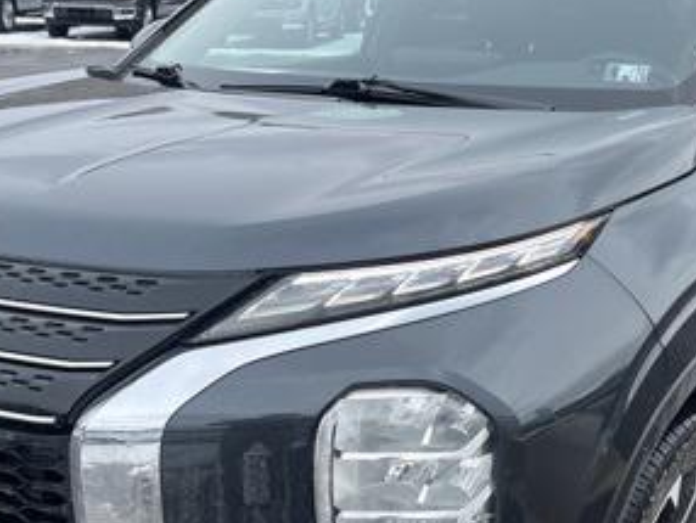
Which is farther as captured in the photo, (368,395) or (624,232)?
(624,232)

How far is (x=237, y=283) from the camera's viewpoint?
1842mm

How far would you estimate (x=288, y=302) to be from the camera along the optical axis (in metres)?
1.84

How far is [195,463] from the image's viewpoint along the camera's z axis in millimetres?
1755

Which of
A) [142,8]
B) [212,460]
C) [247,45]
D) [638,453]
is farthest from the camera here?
[142,8]

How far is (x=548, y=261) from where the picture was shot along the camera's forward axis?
6.52 feet

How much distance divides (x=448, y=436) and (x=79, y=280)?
614 mm

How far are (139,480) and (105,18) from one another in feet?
75.1

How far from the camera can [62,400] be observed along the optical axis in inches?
71.5

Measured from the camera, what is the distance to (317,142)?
2.37 metres

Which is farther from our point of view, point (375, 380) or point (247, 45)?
point (247, 45)

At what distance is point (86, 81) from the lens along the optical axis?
11.4 feet

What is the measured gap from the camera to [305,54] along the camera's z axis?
3345 millimetres

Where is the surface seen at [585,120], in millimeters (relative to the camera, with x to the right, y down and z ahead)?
(479, -282, 2541)

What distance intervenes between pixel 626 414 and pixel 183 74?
1.80 metres

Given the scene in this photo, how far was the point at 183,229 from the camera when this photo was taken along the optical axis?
1.91 meters

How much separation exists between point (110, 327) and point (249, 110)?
1.06 metres

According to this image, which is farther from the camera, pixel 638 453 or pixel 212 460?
pixel 638 453

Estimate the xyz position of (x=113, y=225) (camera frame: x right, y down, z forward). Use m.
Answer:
(-0.37, -0.06, 1.95)

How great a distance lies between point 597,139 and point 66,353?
1087 mm

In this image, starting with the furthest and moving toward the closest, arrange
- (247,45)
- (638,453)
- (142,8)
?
1. (142,8)
2. (247,45)
3. (638,453)

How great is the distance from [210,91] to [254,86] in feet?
0.37

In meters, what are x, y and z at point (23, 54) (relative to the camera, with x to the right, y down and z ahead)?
(-5.39, -3.41, 20.71)
